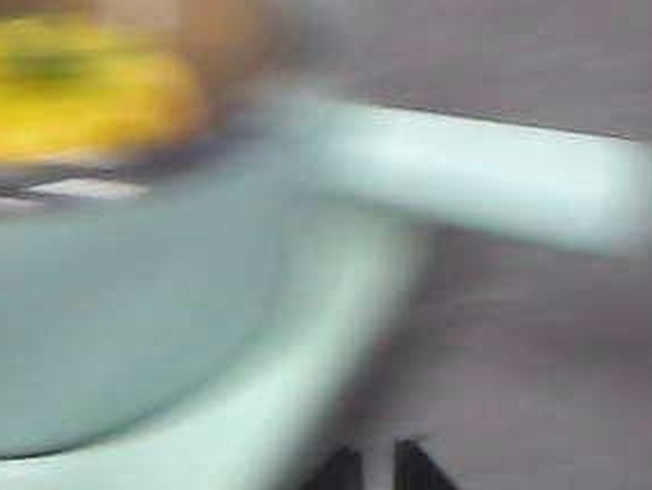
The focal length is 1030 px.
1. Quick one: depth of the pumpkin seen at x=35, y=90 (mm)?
291 millimetres
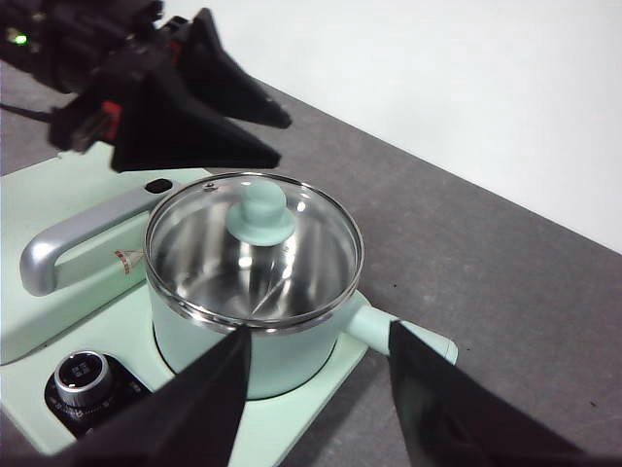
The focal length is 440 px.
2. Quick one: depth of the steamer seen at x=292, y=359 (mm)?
301 millimetres
